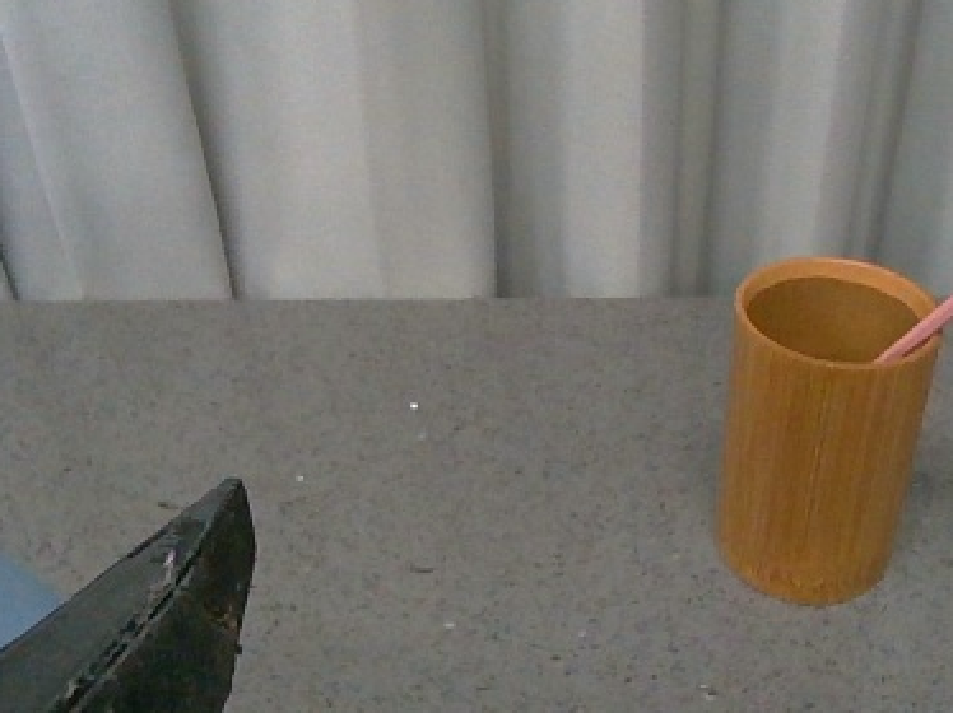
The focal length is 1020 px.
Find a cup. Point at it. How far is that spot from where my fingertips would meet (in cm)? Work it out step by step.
Where the fingertips would meet: at (646, 507), depth ≈ 10.0 cm
Cup: at (824, 426), depth ≈ 38.6 cm
Ahead = object depth − fingertip depth = 38.6 − 10.0 = 28.6 cm
Right of the fingertips ≈ 9.0 cm
Down from the fingertips ≈ 3.4 cm
Distance = √(ahead² + right² + down²) = √(28.6² + 9.0² + 3.4²) = 30.2 cm
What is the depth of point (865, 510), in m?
0.410
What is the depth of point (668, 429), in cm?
53.9
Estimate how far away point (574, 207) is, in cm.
64.0
